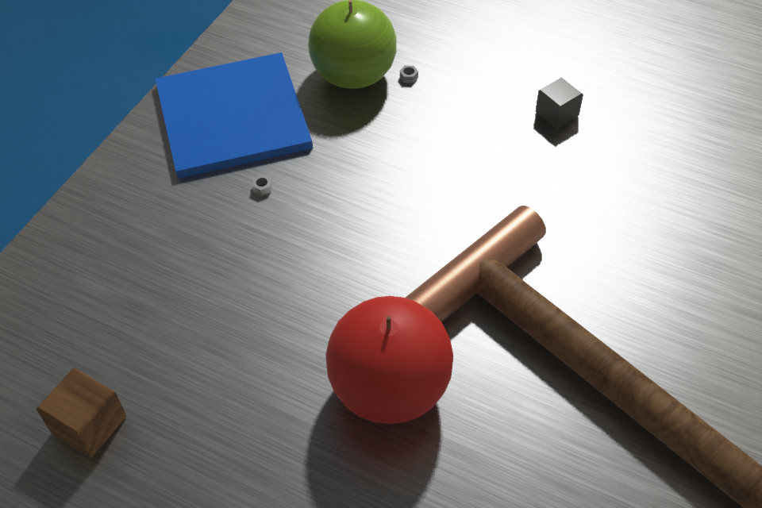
the cube at (82, 412) observed depth:
569 mm
camera depth of the hammer at (585, 352):
597 mm
farther-by point (200, 171) vs point (110, 447):
129 mm
direct distance the tile at (232, 115)–the hammer at (585, 352):
323 mm
